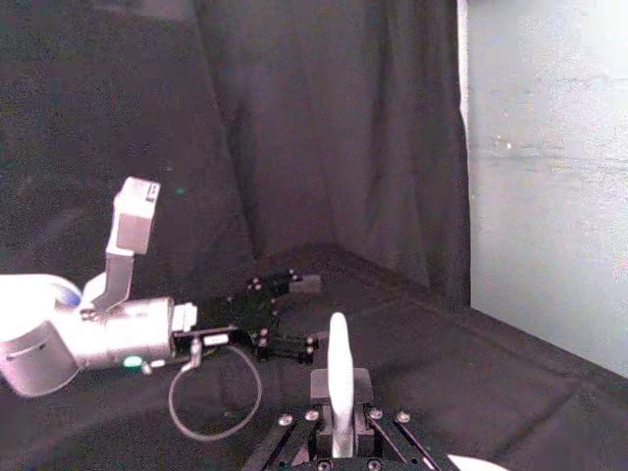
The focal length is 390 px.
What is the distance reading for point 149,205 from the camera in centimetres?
27.1

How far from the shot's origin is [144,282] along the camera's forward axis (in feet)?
2.53

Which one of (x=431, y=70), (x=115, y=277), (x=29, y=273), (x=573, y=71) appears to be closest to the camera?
(x=115, y=277)

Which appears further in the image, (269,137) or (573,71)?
(269,137)

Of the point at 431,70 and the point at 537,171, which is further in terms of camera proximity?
the point at 431,70

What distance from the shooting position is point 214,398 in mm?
441

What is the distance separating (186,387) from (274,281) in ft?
0.60

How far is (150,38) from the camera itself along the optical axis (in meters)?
0.65

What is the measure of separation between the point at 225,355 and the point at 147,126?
43.6 centimetres

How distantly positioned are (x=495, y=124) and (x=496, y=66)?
0.11m

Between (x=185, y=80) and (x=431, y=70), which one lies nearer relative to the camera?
(x=185, y=80)

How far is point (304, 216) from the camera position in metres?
0.87

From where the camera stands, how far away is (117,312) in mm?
341

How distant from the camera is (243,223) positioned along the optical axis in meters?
0.83

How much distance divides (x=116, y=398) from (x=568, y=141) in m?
0.79

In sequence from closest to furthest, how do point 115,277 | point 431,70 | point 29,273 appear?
point 115,277 < point 29,273 < point 431,70

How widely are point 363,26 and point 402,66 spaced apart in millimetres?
110

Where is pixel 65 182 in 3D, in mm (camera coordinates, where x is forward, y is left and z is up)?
(664, 430, 94)

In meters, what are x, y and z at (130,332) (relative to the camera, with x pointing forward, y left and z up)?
(0.337, 0.160, -0.084)

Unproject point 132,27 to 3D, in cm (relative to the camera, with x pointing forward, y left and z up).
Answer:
(64.1, 30.2, 34.9)

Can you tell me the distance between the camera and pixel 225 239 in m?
0.82

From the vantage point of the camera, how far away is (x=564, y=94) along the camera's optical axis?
64.2 cm

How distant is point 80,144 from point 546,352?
2.485ft
